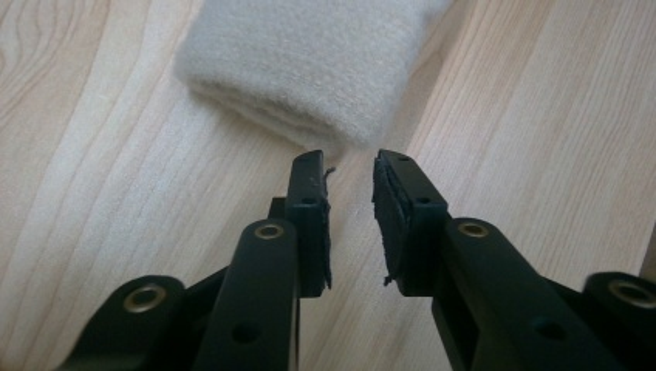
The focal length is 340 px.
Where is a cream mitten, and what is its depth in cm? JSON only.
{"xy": [304, 62], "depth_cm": 12.2}
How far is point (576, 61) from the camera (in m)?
0.158
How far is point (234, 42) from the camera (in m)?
0.124
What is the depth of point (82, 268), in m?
0.125
